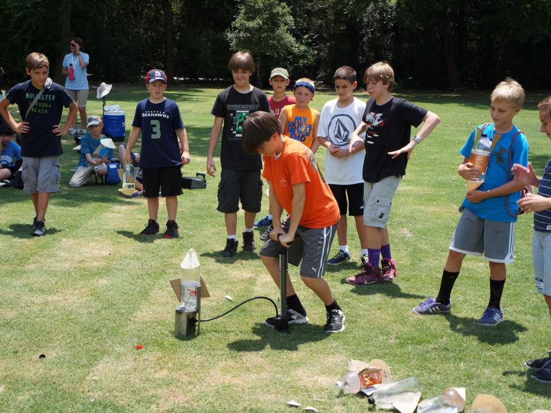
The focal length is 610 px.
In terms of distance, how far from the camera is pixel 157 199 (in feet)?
24.3

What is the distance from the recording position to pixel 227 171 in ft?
21.8

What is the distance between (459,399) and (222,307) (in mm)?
2268

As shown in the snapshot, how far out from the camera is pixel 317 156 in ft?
43.5

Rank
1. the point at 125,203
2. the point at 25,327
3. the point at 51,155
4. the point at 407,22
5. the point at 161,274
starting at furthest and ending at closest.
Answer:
1. the point at 407,22
2. the point at 125,203
3. the point at 51,155
4. the point at 161,274
5. the point at 25,327

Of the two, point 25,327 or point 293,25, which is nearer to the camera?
point 25,327

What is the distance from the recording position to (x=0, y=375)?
12.6 feet

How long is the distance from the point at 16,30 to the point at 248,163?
26.7 metres

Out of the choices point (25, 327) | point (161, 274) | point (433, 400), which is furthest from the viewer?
point (161, 274)

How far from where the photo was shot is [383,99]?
222 inches

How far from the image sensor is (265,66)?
37.7 meters

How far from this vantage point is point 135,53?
3748 centimetres

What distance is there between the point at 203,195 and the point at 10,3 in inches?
801

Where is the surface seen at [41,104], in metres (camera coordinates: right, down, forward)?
(-2.70, -1.18, 7.01)

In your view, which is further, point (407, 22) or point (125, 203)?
point (407, 22)

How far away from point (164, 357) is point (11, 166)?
6764 mm

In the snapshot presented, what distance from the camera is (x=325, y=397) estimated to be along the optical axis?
370 centimetres

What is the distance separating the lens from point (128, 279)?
5.71 metres

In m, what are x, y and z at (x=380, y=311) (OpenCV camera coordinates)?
(0.88, 0.88, 5.13)

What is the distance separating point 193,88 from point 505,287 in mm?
32040

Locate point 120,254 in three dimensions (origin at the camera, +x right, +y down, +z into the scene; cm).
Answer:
(-166, 51, 652)

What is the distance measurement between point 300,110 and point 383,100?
5.05ft

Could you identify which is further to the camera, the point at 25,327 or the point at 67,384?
the point at 25,327
